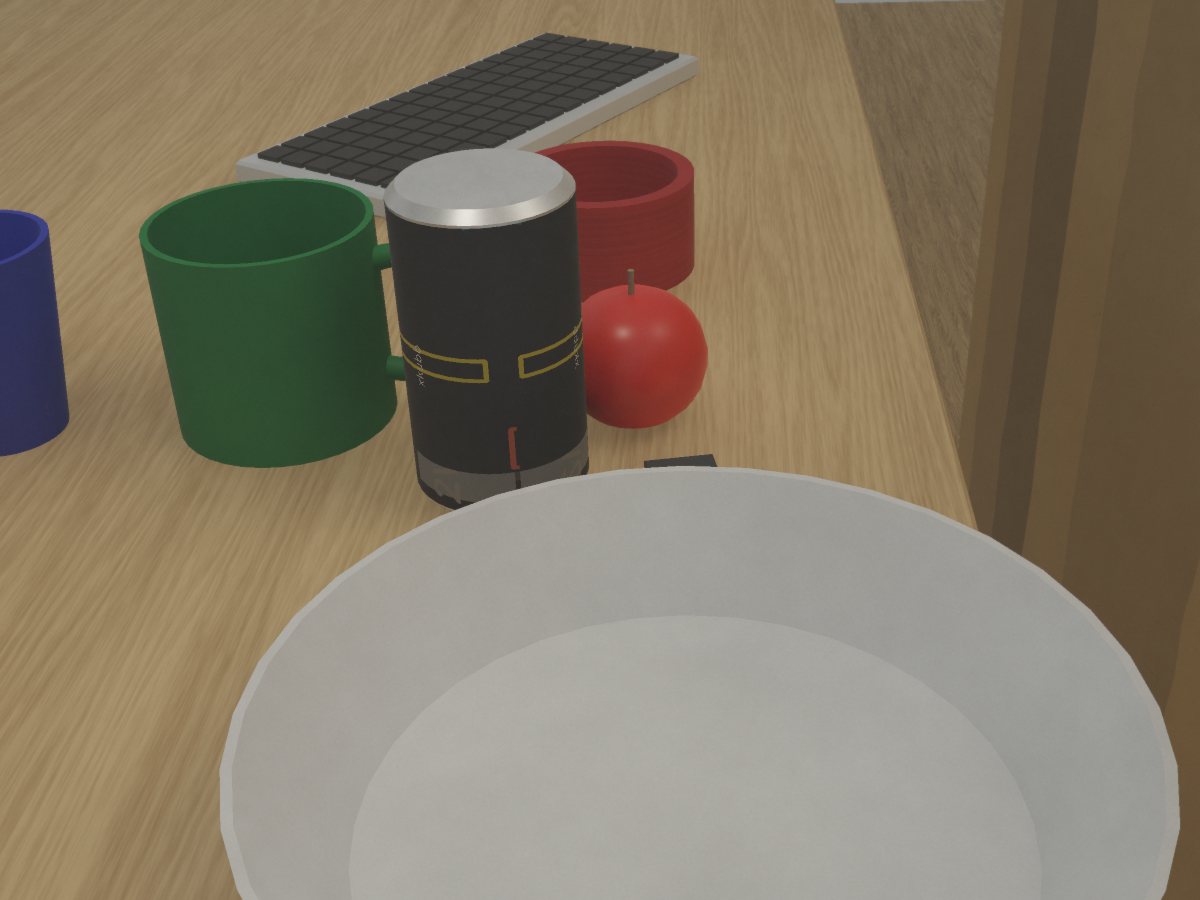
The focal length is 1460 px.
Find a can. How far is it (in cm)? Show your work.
Location: (489, 321)
Edges: (400, 337), (581, 315)
Size in the image = √((581 − 400)² + (337 − 315)²) = 182 px
True size ≈ 6.4 cm
Distance = focal length × true size ÷ size in the image = 1460 × 6.4 ÷ 182 = 51.3 cm
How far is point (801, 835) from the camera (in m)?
0.395
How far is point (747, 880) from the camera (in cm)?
38.2
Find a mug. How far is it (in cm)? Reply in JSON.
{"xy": [273, 323], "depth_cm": 54.4}
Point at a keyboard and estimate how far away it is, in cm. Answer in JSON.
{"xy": [478, 112], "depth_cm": 89.0}
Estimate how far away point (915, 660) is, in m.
0.449
